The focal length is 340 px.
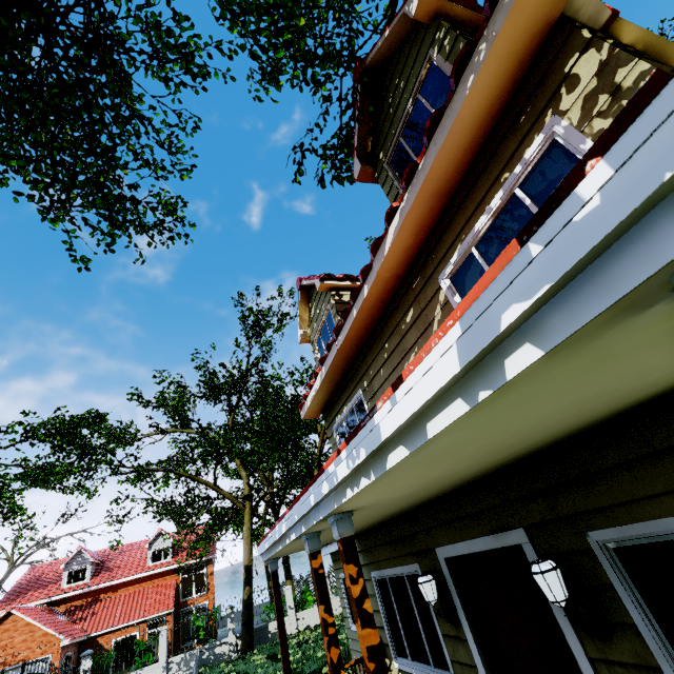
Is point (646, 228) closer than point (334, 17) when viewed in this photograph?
Yes

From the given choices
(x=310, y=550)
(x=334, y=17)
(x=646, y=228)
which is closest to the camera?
(x=646, y=228)

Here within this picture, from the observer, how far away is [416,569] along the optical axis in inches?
203

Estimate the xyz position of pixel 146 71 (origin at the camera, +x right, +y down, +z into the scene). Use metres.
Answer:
(-4.75, -6.65, 8.42)

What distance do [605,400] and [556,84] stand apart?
2.75 meters

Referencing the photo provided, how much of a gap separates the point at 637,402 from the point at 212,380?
2283 centimetres

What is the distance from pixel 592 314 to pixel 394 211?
13.5ft

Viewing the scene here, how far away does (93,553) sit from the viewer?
29.8 m

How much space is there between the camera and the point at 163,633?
17.3 metres

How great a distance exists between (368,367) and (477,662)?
422 centimetres

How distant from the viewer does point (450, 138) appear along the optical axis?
11.6 feet

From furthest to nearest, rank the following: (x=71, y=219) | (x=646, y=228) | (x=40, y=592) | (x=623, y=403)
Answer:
1. (x=40, y=592)
2. (x=71, y=219)
3. (x=623, y=403)
4. (x=646, y=228)

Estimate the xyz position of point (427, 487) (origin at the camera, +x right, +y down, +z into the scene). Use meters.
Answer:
(0.85, 1.42, 3.20)

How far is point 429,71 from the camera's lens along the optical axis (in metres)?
4.52

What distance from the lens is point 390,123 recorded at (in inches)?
210

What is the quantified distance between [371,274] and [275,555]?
16.5 ft

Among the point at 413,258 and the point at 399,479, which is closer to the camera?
the point at 399,479

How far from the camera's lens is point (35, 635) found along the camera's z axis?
21.0 meters

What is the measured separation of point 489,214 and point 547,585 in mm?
3510

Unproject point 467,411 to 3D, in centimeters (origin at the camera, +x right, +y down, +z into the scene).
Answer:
(52, 30, 135)

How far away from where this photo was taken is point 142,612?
2581cm

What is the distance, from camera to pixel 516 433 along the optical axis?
2.06 metres

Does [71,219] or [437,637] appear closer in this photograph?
[437,637]
